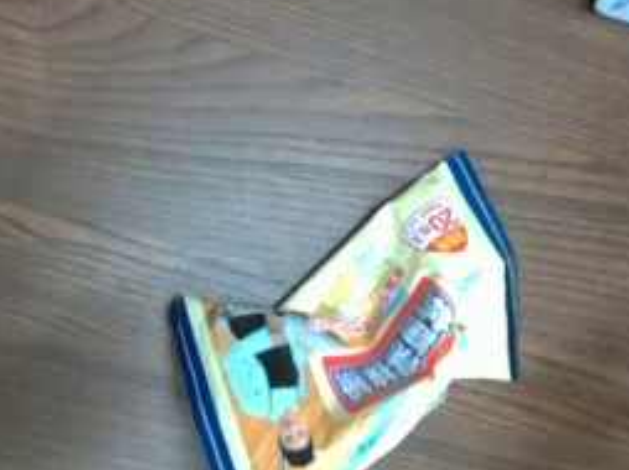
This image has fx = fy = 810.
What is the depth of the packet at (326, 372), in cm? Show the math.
True span ≈ 19.6 cm
Edges: (204, 437), (517, 271)
Span in pixels = √((517 − 204)² + (437 − 271)²) = 354 px
Depth = focal length × true span ÷ span in pixels = 810 × 19.6 ÷ 354 = 44.8 cm
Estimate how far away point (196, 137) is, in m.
0.46
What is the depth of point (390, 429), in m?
0.40
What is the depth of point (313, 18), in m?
0.47
